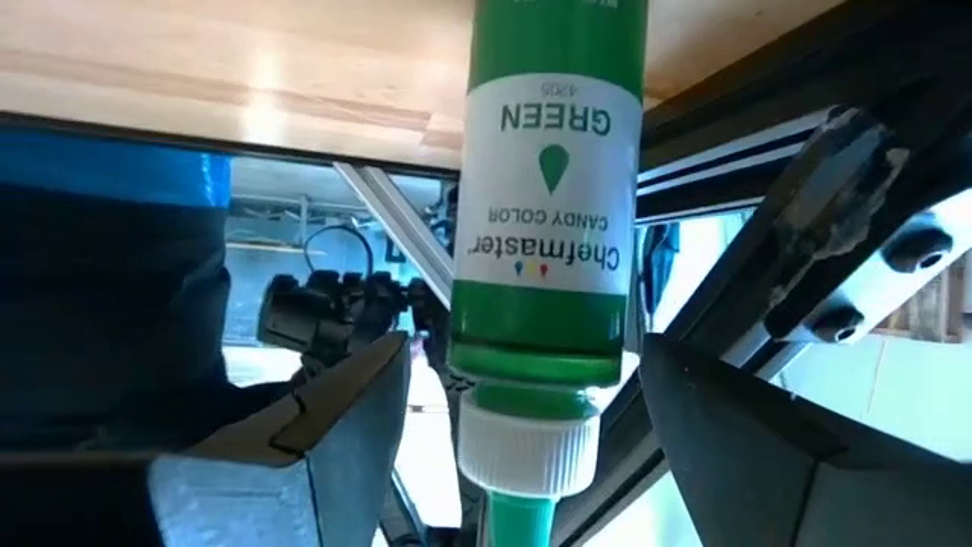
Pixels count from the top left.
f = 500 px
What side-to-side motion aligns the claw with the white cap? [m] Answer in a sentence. The arm's lateral step to align the jaws with the white cap is 0.003 m to the left.
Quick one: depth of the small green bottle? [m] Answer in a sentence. From the lens, the small green bottle is about 0.084 m away.
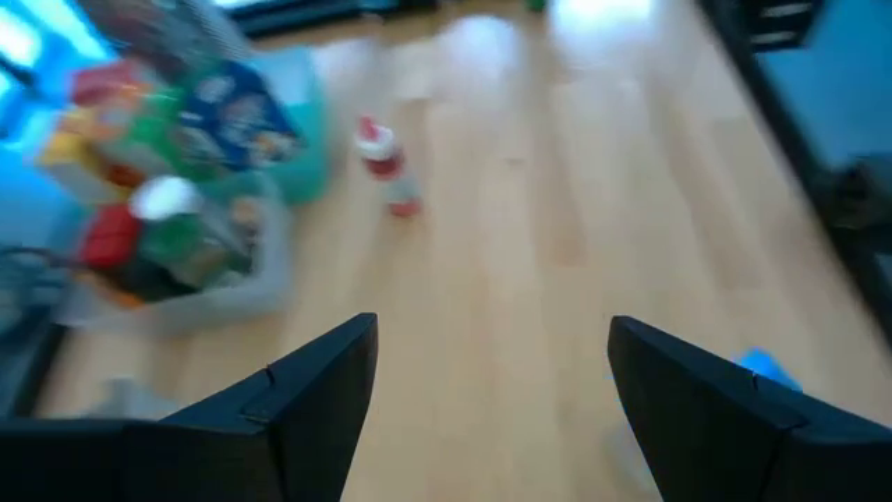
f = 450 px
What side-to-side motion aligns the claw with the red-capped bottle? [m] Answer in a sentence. The arm's lateral step to align the jaws with the red-capped bottle is 0.071 m to the left.
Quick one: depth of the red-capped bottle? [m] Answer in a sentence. From the lens, the red-capped bottle is about 0.380 m away.
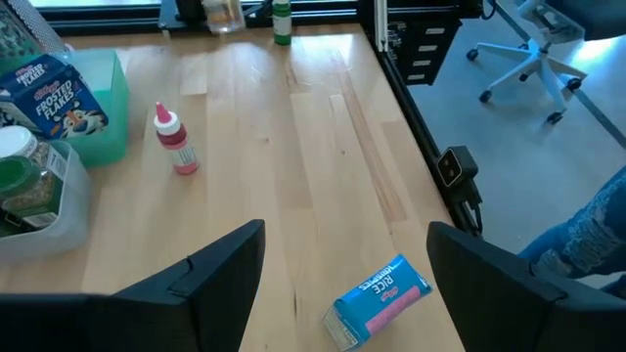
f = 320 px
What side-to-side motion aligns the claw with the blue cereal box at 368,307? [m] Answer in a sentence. The arm's lateral step to align the jaws with the blue cereal box at 368,307 is 0.030 m to the right.
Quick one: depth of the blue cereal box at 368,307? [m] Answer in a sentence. From the lens, the blue cereal box at 368,307 is about 0.246 m away.
